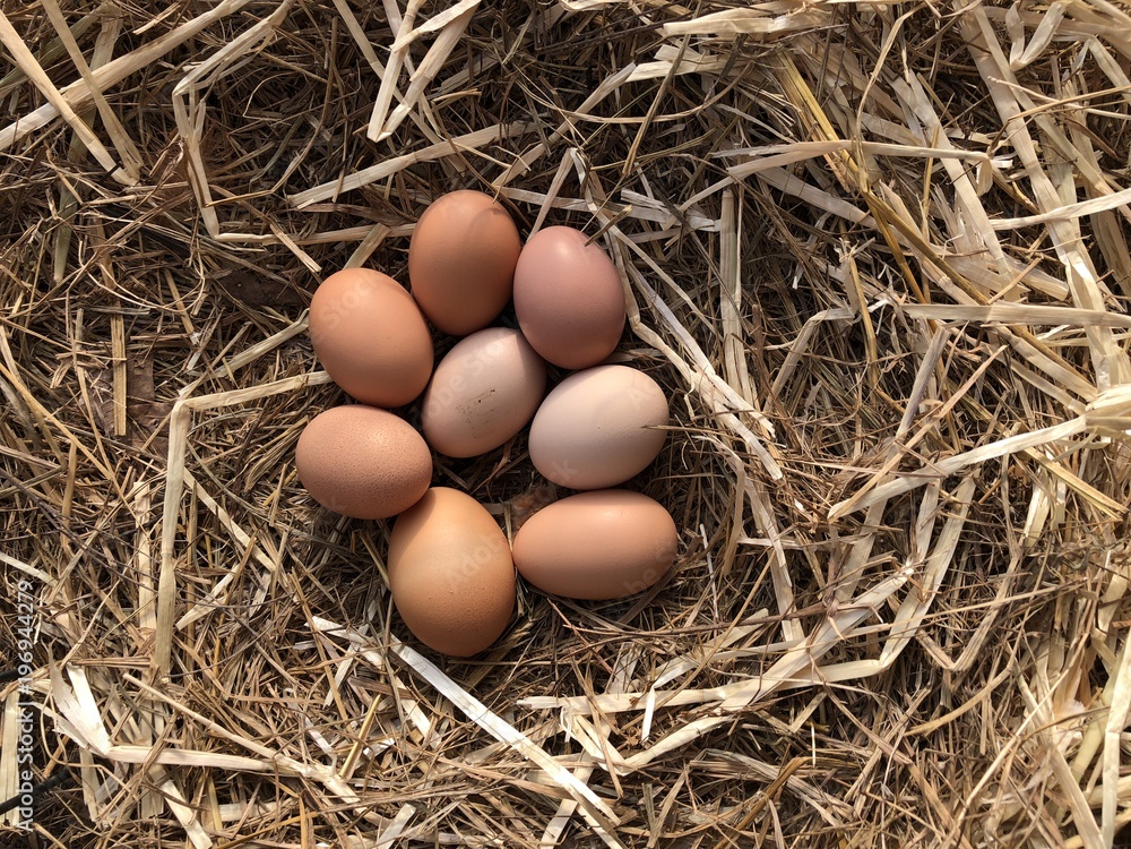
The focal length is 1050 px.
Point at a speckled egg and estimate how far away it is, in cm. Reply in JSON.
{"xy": [482, 393], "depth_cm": 36.8}
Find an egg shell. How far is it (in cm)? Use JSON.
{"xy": [451, 573], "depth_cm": 35.8}
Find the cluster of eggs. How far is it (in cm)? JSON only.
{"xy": [489, 416], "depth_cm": 37.0}
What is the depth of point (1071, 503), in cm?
34.3
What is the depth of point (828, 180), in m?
0.35
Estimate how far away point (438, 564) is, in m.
0.36
